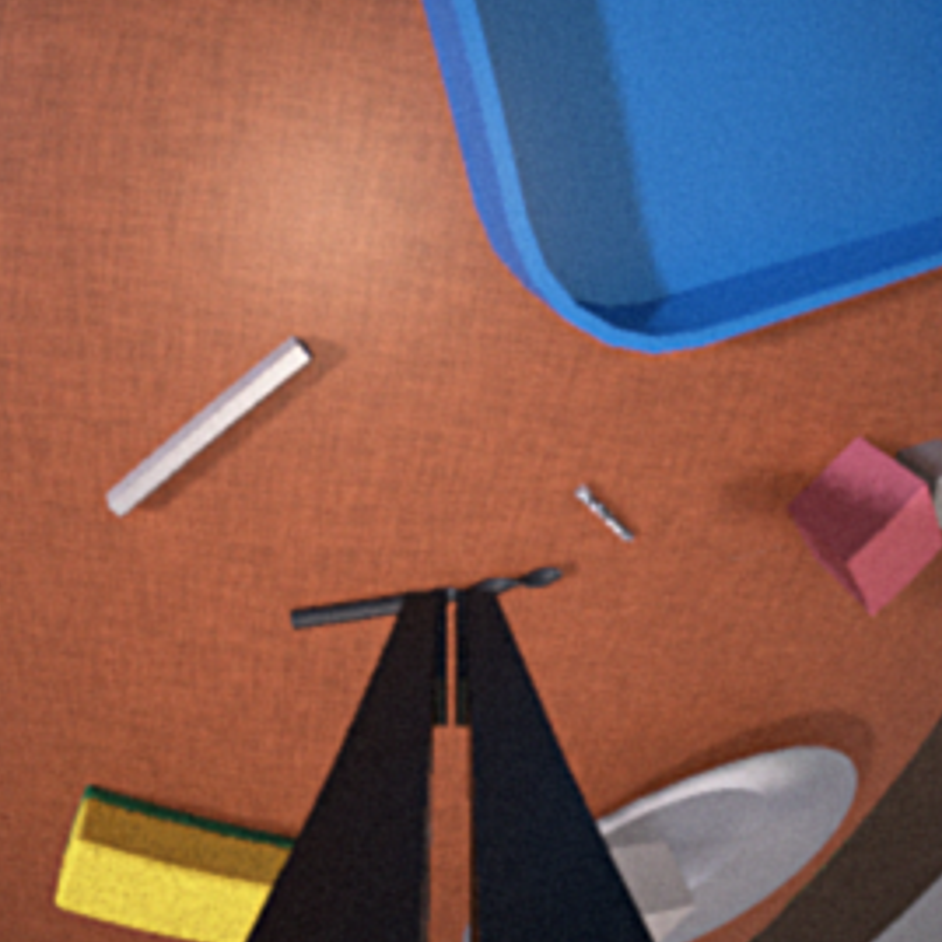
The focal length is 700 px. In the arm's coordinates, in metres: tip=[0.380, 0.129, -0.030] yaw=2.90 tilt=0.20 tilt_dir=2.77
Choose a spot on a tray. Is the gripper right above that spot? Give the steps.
Tray: pixel (723, 5)
Going straight down, the gripper lands at: (398, 438)
Gap right in the image ≈ 0.082 m
Gap up in the image ≈ 0.111 m
Image right, in the arm's axes = (cos(yaw), sin(yaw)) = (cos(2.90), sin(2.90)) = (-0.971, 0.239)
Image up, in the arm's axes = (-sin(yaw), cos(yaw)) = (-0.239, -0.971)
Move = gap right × image right + gap up × image up = 0.082 × (-0.971, 0.239) + 0.111 × (-0.239, -0.971) = (-0.106, -0.088) m
New position = tip + move = (0.380, 0.129) + (-0.106, -0.088) = (0.274, 0.041) m
Length of the move = √((-0.106)² + (-0.088)²) = 0.138 m
Lined up (within 0.02 m)? 0.138 ≥ 0.02, so no
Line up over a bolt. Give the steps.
Bolt: pixel (600, 509)
Going straight down, the gripper lands at: (398, 438)
Gap right in the image ≈ 0.056 m
Gap up in the image ≈ -0.025 m
Image right, in the arm's axes = (cos(yaw), sin(yaw)) = (cos(2.90), sin(2.90)) = (-0.971, 0.239)
Image up, in the arm's axes = (-sin(yaw), cos(yaw)) = (-0.239, -0.971)
Move = gap right × image right + gap up × image up = 0.056 × (-0.971, 0.239) + (-0.025) × (-0.239, -0.971) = (-0.048, 0.038) m
New position = tip + move = (0.380, 0.129) + (-0.048, 0.038) = (0.332, 0.167) m
Length of the move = √((-0.048)² + 0.038²) = 0.061 m
Already lined up (within 0.02 m)? 0.061 ≥ 0.02, so no
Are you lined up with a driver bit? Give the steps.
Driver bit: pixel (211, 425)
Going straight down, the gripper lands at: (398, 438)
Gap right in the image ≈ -0.045 m
Gap up in the image ≈ 0.011 m
Image right, in the arm's axes = (cos(yaw), sin(yaw)) = (cos(2.90), sin(2.90)) = (-0.971, 0.239)
Image up, in the arm's axes = (-sin(yaw), cos(yaw)) = (-0.239, -0.971)
Move = gap right × image right + gap up × image up = -0.045 × (-0.971, 0.239) + 0.011 × (-0.239, -0.971) = (0.041, -0.021) m
New position = tip + move = (0.380, 0.129) + (0.041, -0.021) = (0.421, 0.108) m
Length of the move = √(0.041² + (-0.021)²) = 0.046 m
Lined up (within 0.02 m)? 0.046 ≥ 0.02, so no
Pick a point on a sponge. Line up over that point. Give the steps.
Sponge: pixel (166, 870)
Going straight down, the gripper lands at: (398, 438)
Gap right in the image ≈ -0.091 m
Gap up in the image ≈ -0.148 m
Image right, in the arm's axes = (cos(yaw), sin(yaw)) = (cos(2.90), sin(2.90)) = (-0.971, 0.239)
Image up, in the arm's axes = (-sin(yaw), cos(yaw)) = (-0.239, -0.971)
Move = gap right × image right + gap up × image up = -0.091 × (-0.971, 0.239) + (-0.148) × (-0.239, -0.971) = (0.124, 0.122) m
New position = tip + move = (0.380, 0.129) + (0.124, 0.122) = (0.504, 0.251) m
Length of the move = √(0.124² + 0.122²) = 0.174 m
Already lined up (within 0.02 m)? 0.174 ≥ 0.02, so no
